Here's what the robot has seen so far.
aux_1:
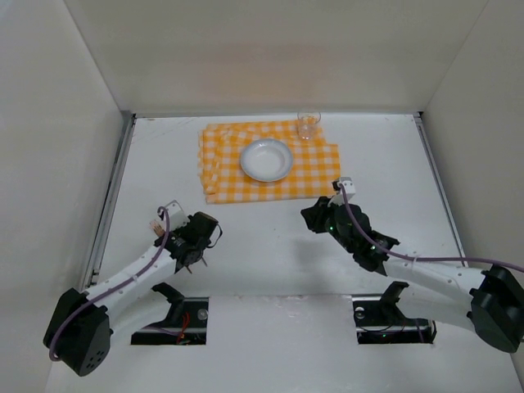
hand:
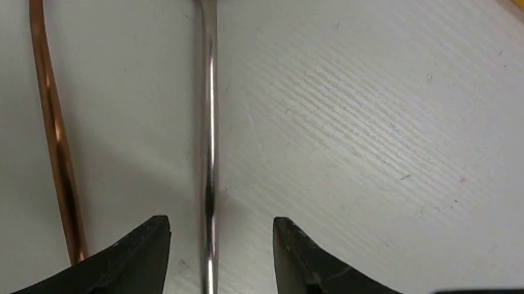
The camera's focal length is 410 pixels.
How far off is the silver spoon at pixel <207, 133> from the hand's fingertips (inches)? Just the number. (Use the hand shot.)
1.6
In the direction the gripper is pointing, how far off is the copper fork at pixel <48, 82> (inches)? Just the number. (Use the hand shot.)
1.7
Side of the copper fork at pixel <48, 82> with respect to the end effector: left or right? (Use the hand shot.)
left
